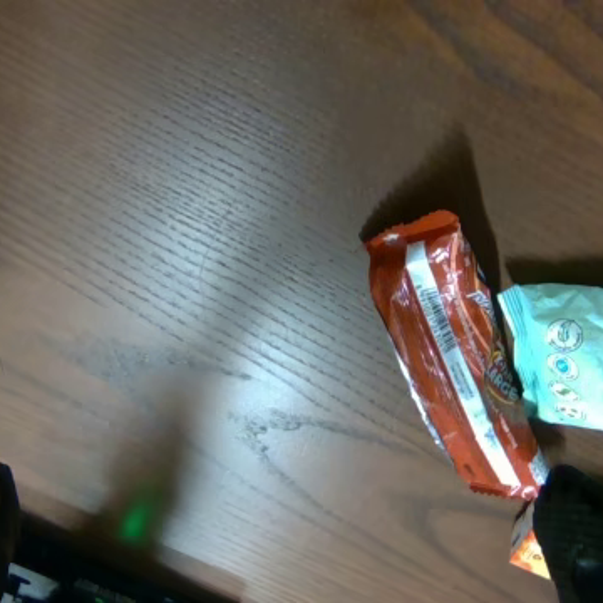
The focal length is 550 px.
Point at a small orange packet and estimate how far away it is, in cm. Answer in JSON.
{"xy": [427, 285], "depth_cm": 23.2}
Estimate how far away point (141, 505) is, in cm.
36.5
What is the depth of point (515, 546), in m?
0.31
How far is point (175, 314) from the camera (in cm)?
29.0
